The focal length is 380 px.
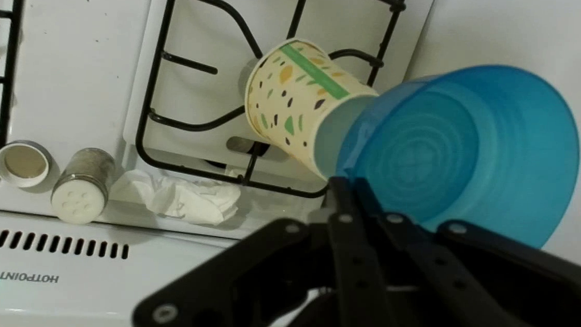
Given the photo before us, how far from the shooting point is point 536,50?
0.353 meters

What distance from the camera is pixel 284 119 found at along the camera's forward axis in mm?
254

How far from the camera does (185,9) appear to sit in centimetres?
35.3

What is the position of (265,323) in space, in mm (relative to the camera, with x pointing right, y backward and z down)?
(-7, -111, 47)

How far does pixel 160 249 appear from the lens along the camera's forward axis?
0.407 m

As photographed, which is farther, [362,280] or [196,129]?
[196,129]

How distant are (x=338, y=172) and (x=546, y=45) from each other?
11.33 inches

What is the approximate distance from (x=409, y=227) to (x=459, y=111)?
4.31 inches

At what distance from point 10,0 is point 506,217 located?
42.6cm

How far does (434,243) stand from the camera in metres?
0.109

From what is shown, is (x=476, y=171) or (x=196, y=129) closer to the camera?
(x=476, y=171)

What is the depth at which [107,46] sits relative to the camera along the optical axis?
13.92 inches

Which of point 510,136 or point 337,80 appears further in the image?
point 337,80

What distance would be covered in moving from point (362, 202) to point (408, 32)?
0.341 meters

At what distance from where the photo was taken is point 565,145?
0.190 meters

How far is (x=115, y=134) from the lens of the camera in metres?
0.381

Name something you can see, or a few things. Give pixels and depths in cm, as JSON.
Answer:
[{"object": "bowl", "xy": [471, 131], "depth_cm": 21.1}, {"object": "small round lid", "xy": [23, 163], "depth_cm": 35.8}]

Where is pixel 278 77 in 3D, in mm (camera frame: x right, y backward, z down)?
(-9, -272, -62)
